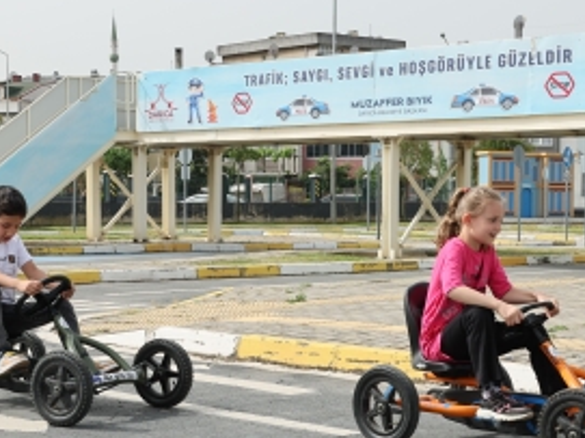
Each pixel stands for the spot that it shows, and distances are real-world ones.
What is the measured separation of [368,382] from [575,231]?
133 ft

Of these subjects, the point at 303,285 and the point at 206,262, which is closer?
the point at 303,285

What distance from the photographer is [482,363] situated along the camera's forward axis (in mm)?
6054

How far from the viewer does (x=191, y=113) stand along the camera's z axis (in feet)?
89.7

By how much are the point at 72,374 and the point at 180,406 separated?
0.87 meters

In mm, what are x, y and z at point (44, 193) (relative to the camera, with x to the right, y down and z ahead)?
(-5191, -537, 27679)

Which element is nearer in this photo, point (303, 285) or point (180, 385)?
point (180, 385)

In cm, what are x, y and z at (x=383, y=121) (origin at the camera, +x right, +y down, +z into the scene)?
(165, -176, 2373)

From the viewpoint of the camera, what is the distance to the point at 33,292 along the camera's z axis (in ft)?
24.0

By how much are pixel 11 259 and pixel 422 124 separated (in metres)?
15.7

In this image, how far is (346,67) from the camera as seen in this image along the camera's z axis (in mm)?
24322

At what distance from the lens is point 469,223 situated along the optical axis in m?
6.39

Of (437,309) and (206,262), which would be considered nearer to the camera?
(437,309)

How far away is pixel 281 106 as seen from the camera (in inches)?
1005

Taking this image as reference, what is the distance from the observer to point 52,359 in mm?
7160

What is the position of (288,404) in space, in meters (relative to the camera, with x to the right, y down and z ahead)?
(-0.03, 1.11, 7.78)

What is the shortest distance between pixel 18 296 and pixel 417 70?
15.8 m

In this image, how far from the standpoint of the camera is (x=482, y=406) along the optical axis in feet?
19.9

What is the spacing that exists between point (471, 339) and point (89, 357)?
237 cm

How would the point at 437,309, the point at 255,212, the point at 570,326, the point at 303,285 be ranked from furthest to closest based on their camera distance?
the point at 255,212 → the point at 303,285 → the point at 570,326 → the point at 437,309

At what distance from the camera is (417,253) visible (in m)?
28.1

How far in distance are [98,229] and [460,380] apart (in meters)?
25.2

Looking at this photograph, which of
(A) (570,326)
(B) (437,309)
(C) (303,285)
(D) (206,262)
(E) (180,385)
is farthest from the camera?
(D) (206,262)
